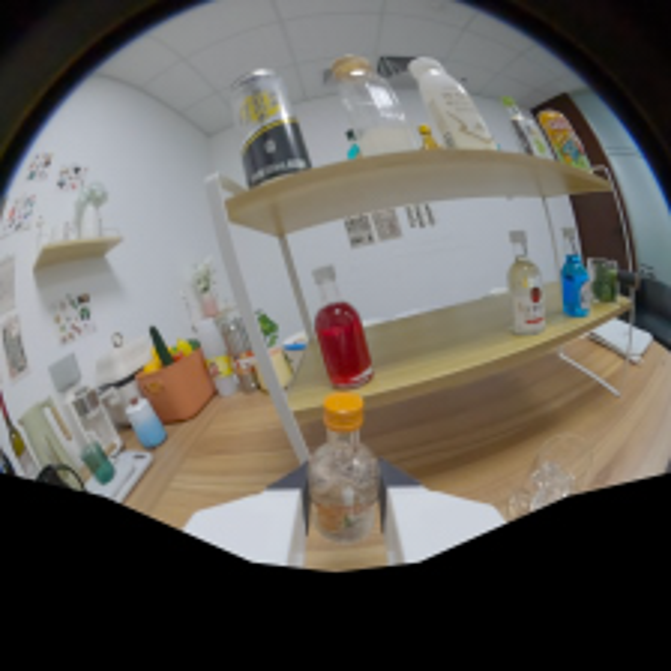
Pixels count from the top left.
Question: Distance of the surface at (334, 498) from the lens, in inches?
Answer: around 3.9 in

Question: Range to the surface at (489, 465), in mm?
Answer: around 249 mm

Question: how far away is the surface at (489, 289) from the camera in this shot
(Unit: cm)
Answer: around 194.7 cm

